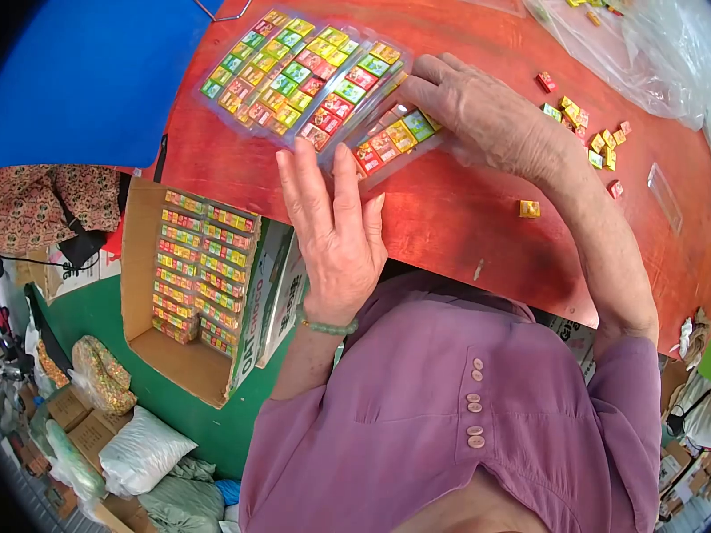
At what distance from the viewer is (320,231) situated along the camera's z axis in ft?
0.71

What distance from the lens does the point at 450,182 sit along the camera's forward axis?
25.3 centimetres

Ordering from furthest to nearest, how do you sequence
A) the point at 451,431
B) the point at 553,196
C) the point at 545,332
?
the point at 545,332, the point at 451,431, the point at 553,196

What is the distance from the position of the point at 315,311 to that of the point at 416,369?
0.11m

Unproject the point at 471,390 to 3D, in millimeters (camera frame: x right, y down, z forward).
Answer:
(107, 117, 222)

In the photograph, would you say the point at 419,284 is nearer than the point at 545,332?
No

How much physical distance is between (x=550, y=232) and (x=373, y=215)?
7.85 inches

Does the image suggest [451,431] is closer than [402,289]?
Yes

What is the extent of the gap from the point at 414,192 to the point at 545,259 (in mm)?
169

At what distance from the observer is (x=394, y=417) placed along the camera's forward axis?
204mm

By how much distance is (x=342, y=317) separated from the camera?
270mm

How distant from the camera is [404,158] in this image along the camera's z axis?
21.6cm

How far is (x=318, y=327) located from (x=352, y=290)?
56 millimetres

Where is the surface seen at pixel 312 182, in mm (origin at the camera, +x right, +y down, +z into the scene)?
(-32, -62, 195)

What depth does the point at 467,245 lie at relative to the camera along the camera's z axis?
0.26 m

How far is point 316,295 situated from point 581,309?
1.069ft

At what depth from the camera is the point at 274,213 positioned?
0.907 ft

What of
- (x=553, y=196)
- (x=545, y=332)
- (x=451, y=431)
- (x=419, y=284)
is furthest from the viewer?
(x=419, y=284)

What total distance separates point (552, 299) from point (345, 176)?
0.27 meters

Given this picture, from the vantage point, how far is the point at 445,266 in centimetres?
27.0

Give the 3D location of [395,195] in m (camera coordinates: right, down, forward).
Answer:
(0.039, -0.069, 0.262)

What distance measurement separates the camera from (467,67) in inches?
6.34
